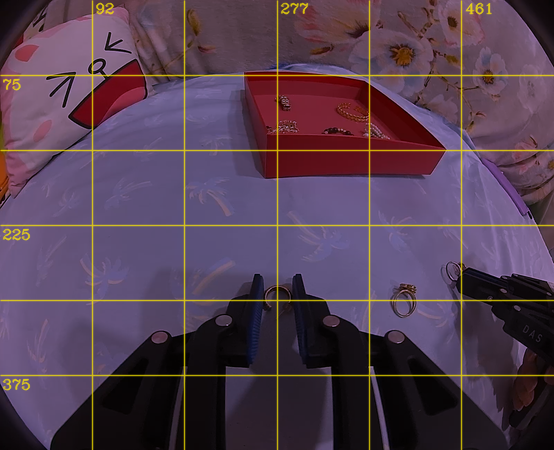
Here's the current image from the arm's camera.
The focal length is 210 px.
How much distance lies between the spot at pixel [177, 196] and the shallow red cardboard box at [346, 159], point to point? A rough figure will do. 0.16 m
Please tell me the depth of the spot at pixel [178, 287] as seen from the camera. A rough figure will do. 0.12 m
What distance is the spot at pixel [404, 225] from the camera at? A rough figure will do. 0.18 m
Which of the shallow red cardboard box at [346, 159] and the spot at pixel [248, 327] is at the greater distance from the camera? the shallow red cardboard box at [346, 159]
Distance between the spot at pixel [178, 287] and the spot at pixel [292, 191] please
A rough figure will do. 0.12 m
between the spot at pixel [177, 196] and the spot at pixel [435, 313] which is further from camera the spot at pixel [177, 196]
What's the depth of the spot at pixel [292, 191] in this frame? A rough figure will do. 0.19 m
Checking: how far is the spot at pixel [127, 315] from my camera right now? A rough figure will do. 0.10 m
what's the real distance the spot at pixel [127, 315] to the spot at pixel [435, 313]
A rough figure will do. 0.22 m
